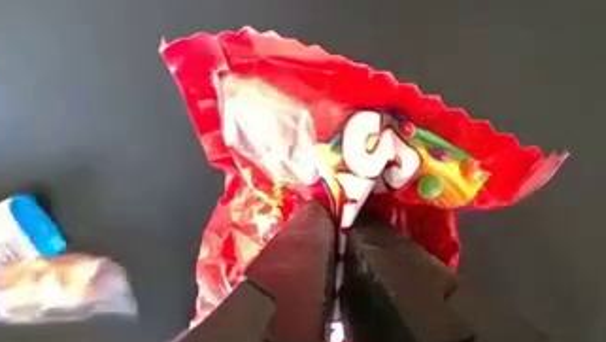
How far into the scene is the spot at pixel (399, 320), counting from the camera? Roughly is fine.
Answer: The image puts the spot at pixel (399, 320) at a depth of 7 cm.
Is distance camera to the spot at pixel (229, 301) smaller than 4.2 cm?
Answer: no
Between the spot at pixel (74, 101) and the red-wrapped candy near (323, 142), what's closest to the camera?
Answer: Between the spot at pixel (74, 101) and the red-wrapped candy near (323, 142), the one that comes first in depth is the red-wrapped candy near (323, 142).
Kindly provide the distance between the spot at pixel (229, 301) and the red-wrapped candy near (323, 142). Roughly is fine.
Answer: The distance separating the spot at pixel (229, 301) and the red-wrapped candy near (323, 142) is roughly 4 cm.
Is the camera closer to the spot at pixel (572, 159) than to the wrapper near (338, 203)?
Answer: no
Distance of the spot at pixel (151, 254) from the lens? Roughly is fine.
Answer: The z-distance from the camera to the spot at pixel (151, 254) is 28 cm.
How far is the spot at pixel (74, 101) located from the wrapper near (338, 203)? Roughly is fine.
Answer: Taking depth into account, the spot at pixel (74, 101) and the wrapper near (338, 203) are 19 cm apart.
